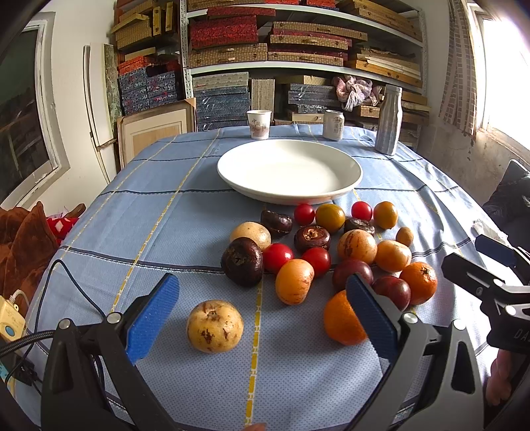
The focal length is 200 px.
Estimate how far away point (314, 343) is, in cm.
14.1
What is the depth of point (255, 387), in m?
0.113
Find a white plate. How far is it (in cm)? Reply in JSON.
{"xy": [288, 169], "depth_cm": 38.8}
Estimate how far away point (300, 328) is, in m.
0.155
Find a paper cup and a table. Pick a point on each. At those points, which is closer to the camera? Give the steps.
Paper cup: at (259, 123), depth ≈ 54.0 cm
Table: at (165, 212), depth ≈ 29.6 cm
Compare the depths: 29.6 < 54.0
Closer to the camera: table
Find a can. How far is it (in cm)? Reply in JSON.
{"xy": [333, 125], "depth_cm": 53.8}
